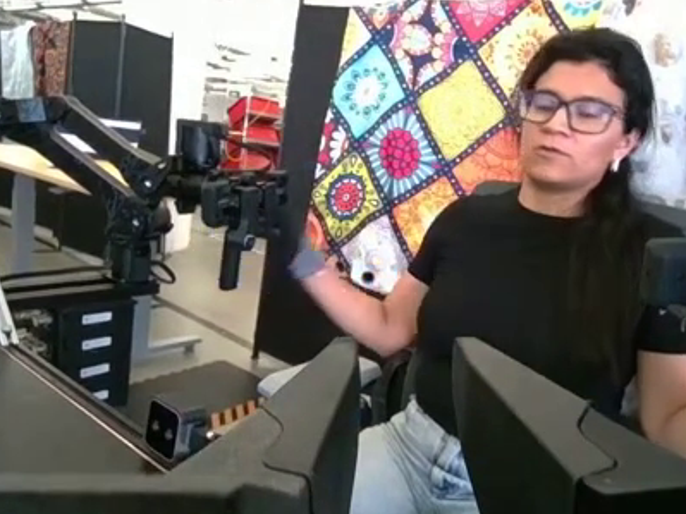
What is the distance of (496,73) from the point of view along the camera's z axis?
2101 millimetres

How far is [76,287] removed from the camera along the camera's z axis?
831 millimetres

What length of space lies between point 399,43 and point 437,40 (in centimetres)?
16.6

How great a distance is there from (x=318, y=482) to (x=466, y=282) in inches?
31.66

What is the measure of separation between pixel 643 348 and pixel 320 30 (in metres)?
2.135

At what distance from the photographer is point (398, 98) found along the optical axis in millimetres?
2315

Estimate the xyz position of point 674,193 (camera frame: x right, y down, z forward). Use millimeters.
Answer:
(1002, -192, 1646)

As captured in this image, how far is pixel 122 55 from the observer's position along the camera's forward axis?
344.5cm

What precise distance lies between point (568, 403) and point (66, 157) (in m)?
0.941

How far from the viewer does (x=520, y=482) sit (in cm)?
7.2

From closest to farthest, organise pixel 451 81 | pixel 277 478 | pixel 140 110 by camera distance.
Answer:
pixel 277 478, pixel 451 81, pixel 140 110

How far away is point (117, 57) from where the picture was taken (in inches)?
137.10

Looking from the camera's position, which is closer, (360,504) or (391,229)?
(360,504)

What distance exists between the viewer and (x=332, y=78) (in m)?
2.467

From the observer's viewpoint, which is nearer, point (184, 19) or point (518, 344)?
point (518, 344)

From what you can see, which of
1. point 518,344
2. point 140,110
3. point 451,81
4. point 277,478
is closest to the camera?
point 277,478

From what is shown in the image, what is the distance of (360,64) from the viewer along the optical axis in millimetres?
2393

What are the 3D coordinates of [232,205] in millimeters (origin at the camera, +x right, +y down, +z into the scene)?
(-159, -75, 817)

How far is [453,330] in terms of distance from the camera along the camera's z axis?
83.0 centimetres

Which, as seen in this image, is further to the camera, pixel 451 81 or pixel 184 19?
pixel 184 19

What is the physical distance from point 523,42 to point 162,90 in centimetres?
240.5

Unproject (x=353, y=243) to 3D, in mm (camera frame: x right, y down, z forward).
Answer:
(47, -60, 2469)

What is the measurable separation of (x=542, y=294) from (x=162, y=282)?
23.77 inches
